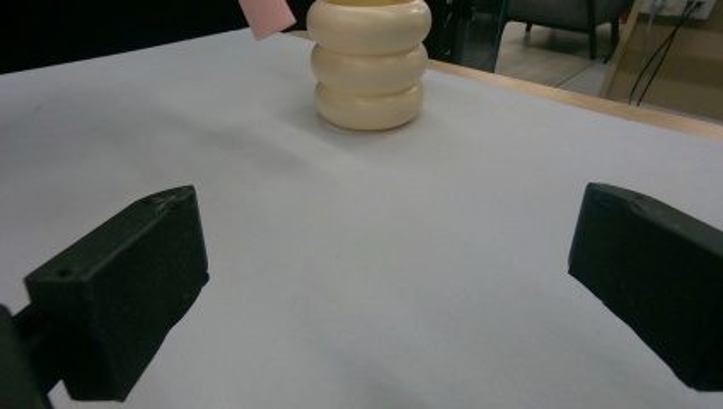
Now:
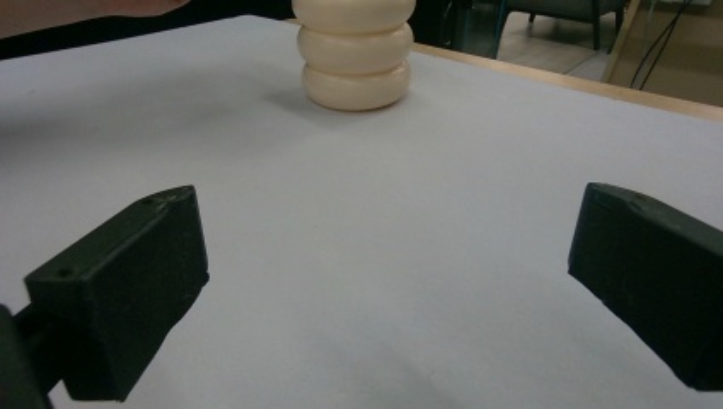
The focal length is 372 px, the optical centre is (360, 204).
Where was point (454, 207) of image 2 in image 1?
[475, 234]
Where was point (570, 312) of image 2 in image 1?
[603, 350]
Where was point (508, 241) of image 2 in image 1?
[534, 271]
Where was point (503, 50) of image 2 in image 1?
[501, 59]
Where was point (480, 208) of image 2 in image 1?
[501, 236]
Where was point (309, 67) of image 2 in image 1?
[322, 86]
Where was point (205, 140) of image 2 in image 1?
[217, 161]
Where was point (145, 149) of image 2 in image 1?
[157, 169]
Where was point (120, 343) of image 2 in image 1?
on the gripper
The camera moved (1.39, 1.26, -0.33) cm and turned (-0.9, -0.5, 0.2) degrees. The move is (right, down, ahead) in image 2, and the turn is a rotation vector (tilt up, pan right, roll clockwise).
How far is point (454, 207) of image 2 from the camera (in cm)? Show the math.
In image 1: (475, 234)
Lens distortion: small
Without the rotation = (475, 234) rotated by (0.9, 0.5, -0.2) degrees = (479, 228)
Shift in x = 479 − 454 = 25 px
Pixels from centre = 479 − 360 = 119 px
Depth = (focal length × move right − pixels from centre × move ahead) ÷ shift = (372 × 1.39 − 119 × (-0.33)) ÷ 25 = (517.08 − (-39.27)) ÷ 25 = 556.35 ÷ 25 = 22.3 cm
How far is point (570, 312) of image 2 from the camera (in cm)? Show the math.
In image 1: (603, 350)
Lens distortion: small
Without the rotation = (603, 350) rotated by (0.9, 0.5, -0.2) degrees = (607, 343)
Shift in x = 607 − 570 = 37 px
Pixels from centre = 607 − 360 = 247 px
Depth = (focal length × move right − pixels from centre × move ahead) ÷ shift = (372 × 1.39 − 247 × (-0.33)) ÷ 37 = (517.08 − (-81.51)) ÷ 37 = 598.59 ÷ 37 = 16.2 cm
